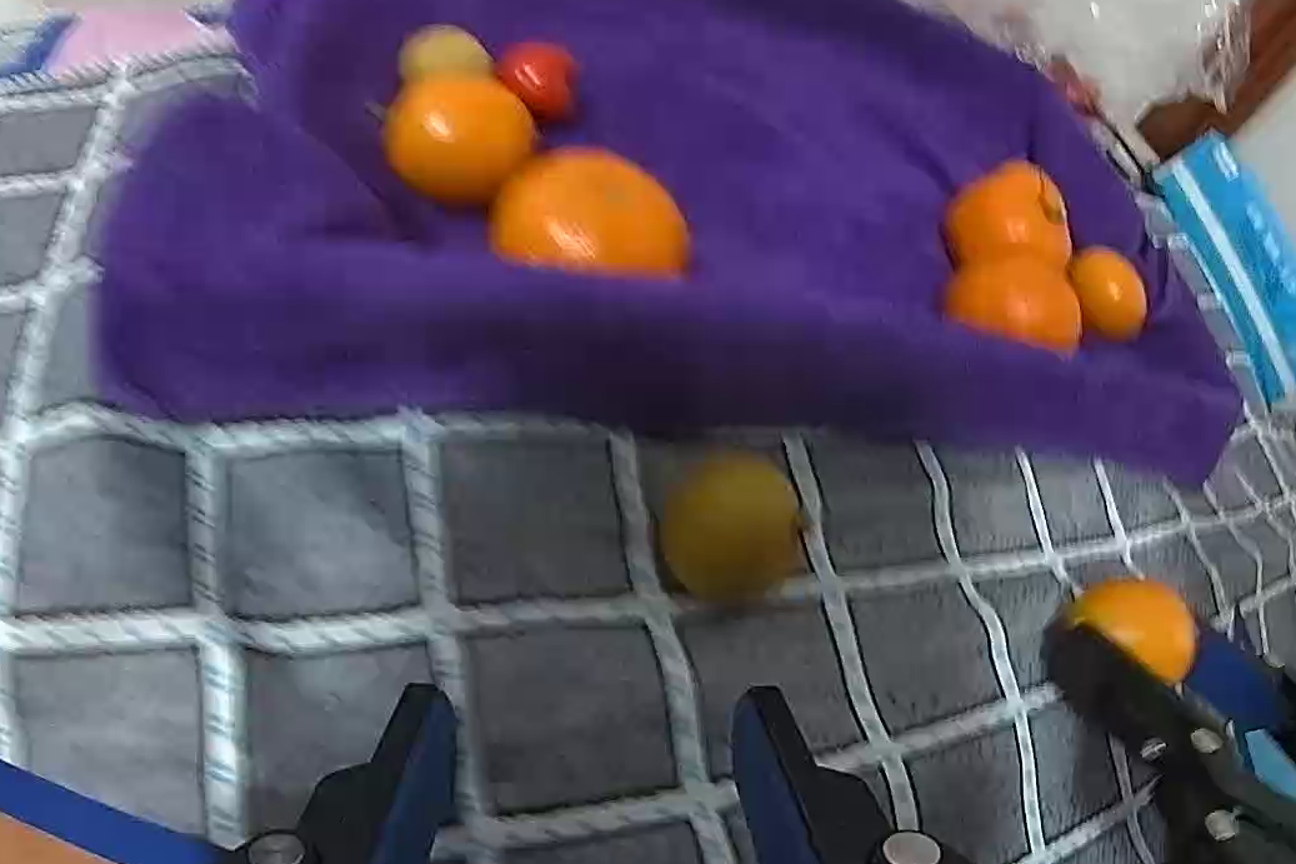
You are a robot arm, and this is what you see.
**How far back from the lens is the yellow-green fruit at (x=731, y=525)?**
Looks like 13.8 centimeters.

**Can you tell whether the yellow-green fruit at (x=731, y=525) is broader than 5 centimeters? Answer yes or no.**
no

